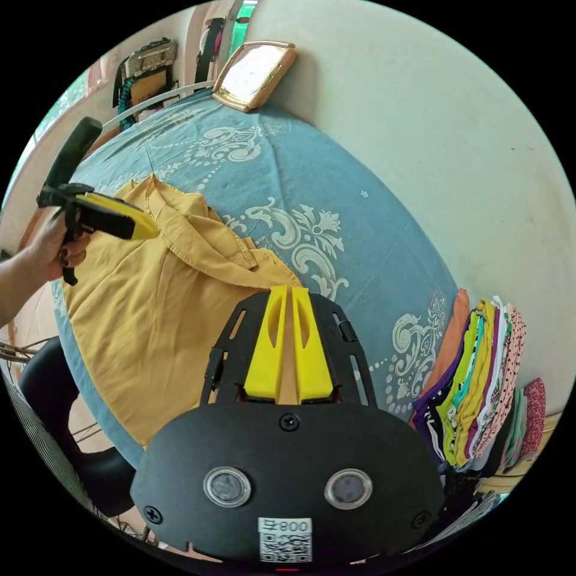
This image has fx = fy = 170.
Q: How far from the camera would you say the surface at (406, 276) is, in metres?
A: 0.390m
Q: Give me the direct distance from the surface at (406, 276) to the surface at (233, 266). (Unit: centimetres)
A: 42.8cm
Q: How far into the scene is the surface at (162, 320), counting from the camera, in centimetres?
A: 24.7cm
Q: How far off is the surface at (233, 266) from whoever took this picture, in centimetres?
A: 27.1cm
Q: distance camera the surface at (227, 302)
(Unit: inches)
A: 10.9in
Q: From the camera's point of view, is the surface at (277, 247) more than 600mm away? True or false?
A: False
